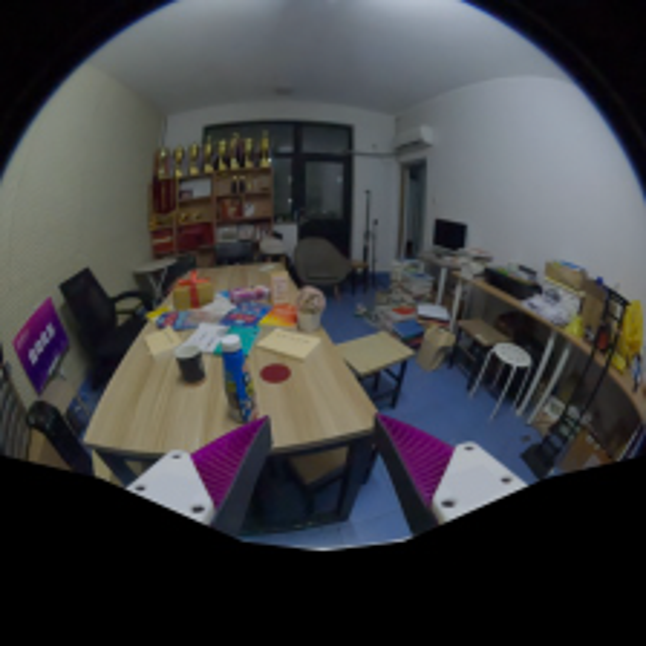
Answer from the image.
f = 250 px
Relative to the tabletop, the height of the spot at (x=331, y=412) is 0 millimetres.
